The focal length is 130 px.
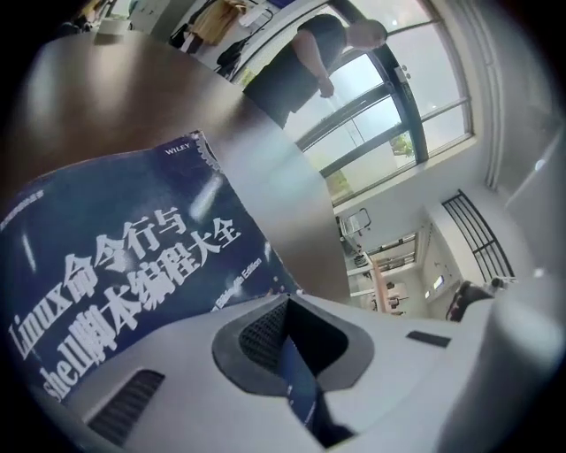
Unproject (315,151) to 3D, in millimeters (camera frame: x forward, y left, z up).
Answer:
(2465, -591, 1568)

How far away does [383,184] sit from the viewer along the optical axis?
2641 mm

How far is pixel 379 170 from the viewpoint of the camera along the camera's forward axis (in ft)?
8.304

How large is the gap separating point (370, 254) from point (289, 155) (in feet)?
16.469

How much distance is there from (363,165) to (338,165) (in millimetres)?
564

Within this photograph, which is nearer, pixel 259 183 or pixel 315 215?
pixel 259 183

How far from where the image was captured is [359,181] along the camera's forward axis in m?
2.840

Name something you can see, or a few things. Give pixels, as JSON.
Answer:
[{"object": "cover", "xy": [133, 257]}]

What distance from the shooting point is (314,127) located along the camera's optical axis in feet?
6.920

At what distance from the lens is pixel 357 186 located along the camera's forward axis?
9.664 feet

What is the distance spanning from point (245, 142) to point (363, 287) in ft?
12.950

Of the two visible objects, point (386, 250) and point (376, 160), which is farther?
point (386, 250)

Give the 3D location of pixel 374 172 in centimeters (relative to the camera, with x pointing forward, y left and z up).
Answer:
(260.4, -201.8, 127.8)

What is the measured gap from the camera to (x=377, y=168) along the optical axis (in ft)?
8.245

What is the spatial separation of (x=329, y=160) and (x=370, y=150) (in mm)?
880

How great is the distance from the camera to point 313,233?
0.299 metres

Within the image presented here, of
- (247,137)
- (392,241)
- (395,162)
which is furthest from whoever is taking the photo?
(392,241)

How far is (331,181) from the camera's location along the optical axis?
2966 mm
